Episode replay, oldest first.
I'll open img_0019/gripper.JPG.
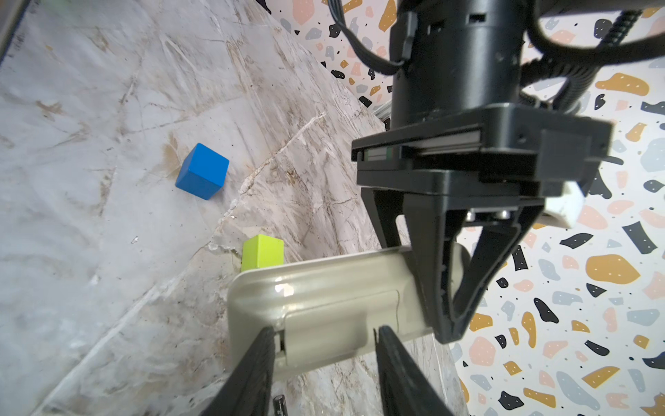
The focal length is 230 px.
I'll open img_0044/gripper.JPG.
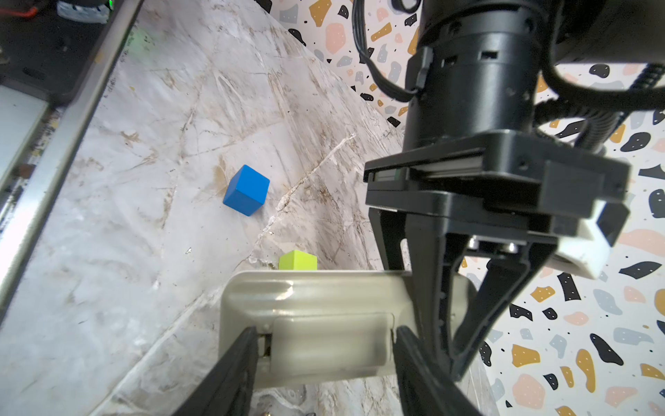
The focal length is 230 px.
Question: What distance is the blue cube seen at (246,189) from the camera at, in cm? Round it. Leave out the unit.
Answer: 22

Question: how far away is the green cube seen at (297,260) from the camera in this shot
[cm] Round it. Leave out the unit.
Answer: 23

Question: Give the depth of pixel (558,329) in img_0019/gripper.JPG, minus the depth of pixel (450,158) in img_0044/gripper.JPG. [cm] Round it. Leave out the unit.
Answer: 39

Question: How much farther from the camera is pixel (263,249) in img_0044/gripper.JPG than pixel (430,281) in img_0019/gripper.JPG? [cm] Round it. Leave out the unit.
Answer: 13

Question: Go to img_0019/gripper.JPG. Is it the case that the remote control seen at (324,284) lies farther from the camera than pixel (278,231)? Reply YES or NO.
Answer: NO

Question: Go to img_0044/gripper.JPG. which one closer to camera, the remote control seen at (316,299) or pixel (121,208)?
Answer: remote control seen at (316,299)

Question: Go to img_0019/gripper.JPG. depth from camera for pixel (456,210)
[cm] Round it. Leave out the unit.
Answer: 11

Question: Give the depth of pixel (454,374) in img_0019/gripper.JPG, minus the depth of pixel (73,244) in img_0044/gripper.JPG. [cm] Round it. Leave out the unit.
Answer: 38

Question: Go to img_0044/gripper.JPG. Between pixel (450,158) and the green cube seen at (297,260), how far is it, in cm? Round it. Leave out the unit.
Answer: 17

